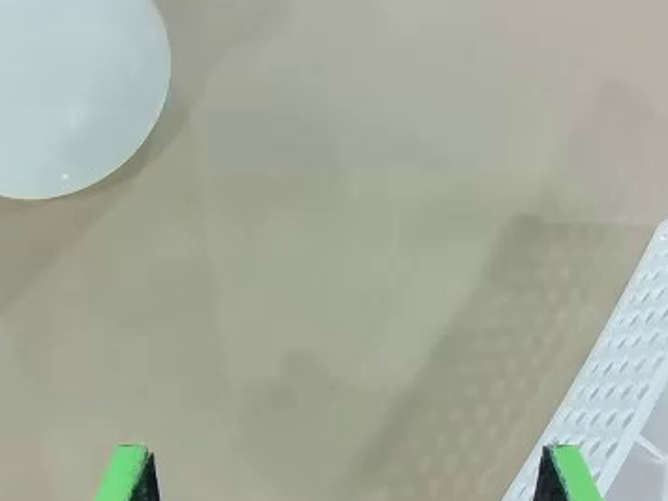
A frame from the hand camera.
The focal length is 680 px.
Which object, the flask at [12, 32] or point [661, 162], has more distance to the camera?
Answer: Point [661, 162]
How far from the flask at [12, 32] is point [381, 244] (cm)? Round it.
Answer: 16 cm
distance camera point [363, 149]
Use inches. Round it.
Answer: 11 in
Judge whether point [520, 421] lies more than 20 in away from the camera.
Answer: Nope
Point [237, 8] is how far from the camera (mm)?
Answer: 278 mm
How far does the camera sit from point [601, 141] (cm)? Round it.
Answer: 30 cm
